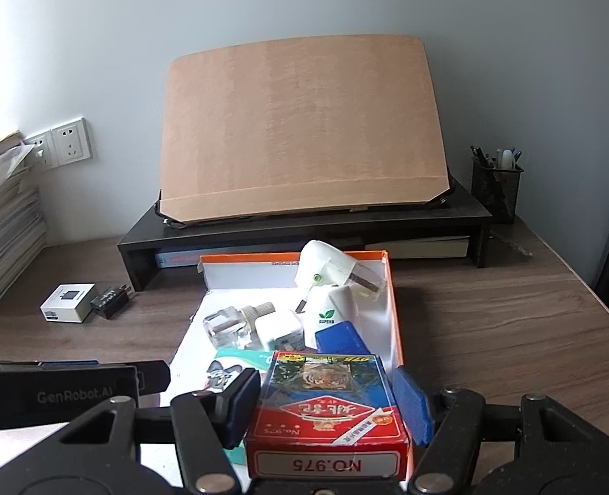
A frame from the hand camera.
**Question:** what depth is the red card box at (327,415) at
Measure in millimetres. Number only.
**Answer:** 111

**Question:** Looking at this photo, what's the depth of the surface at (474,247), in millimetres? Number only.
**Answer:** 462

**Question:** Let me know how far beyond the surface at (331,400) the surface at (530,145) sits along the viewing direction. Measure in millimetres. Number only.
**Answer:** 474

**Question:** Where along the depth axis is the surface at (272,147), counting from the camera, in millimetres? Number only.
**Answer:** 488

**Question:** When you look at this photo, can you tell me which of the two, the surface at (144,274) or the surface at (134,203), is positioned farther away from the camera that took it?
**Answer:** surface at (134,203)

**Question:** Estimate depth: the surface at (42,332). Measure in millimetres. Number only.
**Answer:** 426

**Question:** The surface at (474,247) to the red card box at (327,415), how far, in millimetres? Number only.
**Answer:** 417

